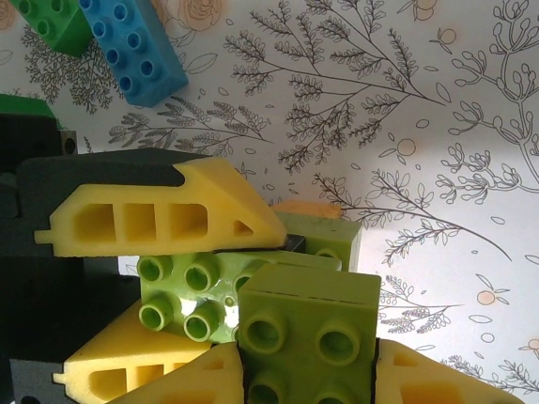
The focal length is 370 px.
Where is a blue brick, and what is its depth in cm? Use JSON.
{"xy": [131, 56], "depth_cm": 19.8}
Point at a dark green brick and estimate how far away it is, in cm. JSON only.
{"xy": [52, 24], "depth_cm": 20.7}
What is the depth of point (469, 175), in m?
0.184
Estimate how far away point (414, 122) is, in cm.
18.6
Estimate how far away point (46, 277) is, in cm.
12.2
